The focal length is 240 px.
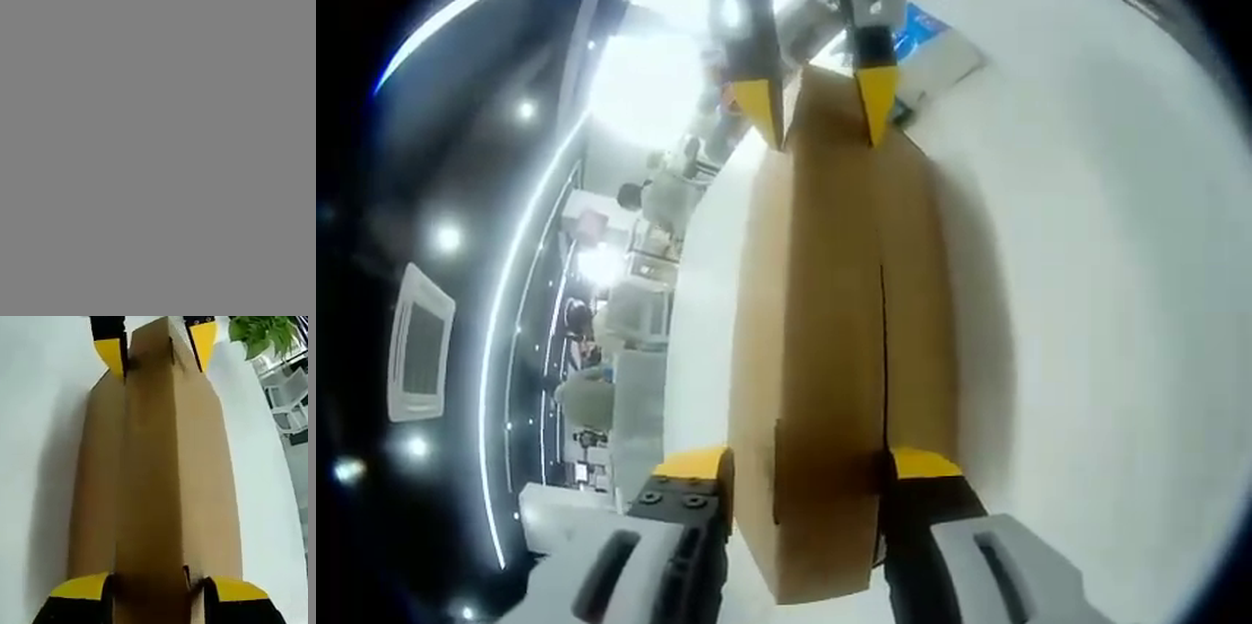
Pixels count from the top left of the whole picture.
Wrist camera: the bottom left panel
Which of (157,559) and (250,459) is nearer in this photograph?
(157,559)

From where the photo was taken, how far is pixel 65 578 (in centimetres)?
19.6

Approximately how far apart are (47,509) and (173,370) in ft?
0.543

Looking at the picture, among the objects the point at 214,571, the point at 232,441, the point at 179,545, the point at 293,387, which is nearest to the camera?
the point at 179,545

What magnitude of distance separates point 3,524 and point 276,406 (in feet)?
8.318

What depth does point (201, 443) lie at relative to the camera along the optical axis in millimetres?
170

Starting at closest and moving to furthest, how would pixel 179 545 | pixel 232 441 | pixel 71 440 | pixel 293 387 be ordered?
pixel 179 545, pixel 71 440, pixel 232 441, pixel 293 387

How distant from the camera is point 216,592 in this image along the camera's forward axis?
90 millimetres

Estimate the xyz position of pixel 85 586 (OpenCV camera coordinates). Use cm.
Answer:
(-2.9, 5.0, 9.1)

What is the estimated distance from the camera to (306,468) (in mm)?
851

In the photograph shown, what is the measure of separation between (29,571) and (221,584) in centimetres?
16.5

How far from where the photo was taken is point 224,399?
23.87 inches

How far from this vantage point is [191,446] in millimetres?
151

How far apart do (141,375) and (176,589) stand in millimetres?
147

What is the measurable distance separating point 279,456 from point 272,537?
402mm

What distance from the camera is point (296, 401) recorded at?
2025 millimetres

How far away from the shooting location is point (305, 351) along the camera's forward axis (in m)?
4.631

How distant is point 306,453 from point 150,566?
100.2 cm

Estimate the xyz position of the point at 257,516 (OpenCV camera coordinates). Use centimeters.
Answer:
(24.1, 10.6, 51.0)

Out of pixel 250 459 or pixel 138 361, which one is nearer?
pixel 138 361

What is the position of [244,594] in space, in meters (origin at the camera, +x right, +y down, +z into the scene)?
(0.038, 0.051, 0.084)

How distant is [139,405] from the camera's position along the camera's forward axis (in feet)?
0.521

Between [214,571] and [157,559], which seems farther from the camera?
[214,571]
